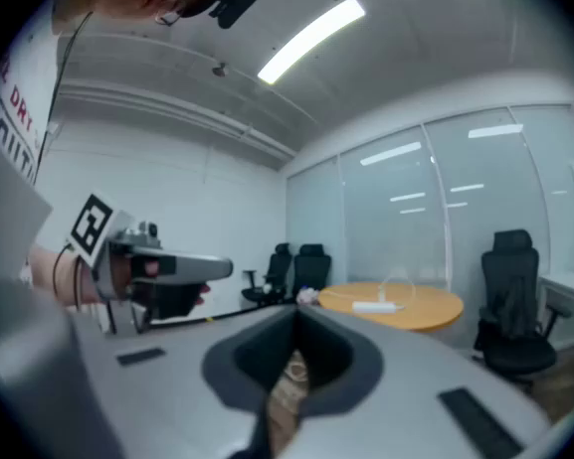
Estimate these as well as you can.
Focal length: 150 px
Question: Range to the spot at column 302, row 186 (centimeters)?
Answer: 232.5

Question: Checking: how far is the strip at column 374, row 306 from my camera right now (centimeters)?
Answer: 64.0

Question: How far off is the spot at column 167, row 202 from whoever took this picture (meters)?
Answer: 1.662

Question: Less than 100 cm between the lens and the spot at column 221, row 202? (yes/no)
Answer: no

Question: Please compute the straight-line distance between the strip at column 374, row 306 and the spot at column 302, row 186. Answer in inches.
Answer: 79.3

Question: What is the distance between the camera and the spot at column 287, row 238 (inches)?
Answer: 98.0

